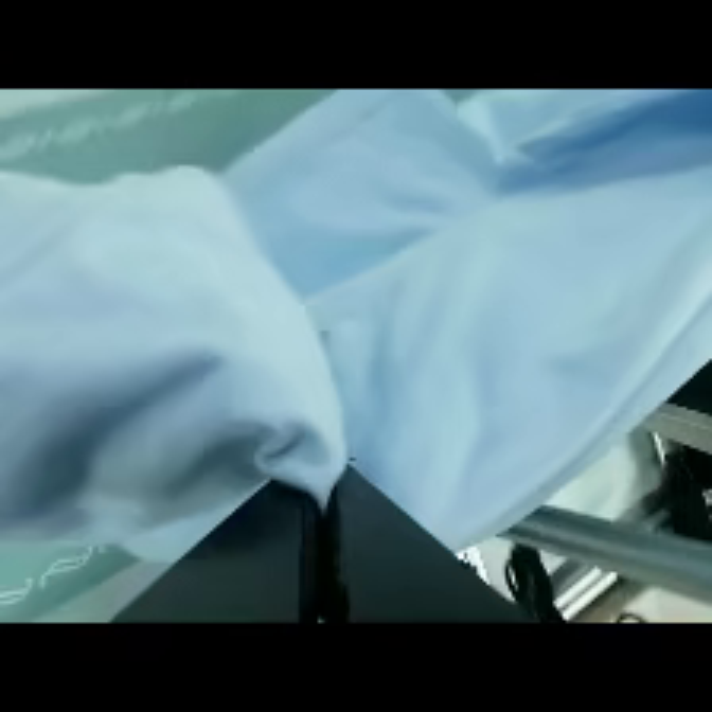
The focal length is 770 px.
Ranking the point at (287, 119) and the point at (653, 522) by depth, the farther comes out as the point at (653, 522).
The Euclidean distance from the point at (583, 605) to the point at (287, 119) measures four hundred thirty-nine millimetres.
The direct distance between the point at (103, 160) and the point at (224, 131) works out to seventy-nine millimetres.
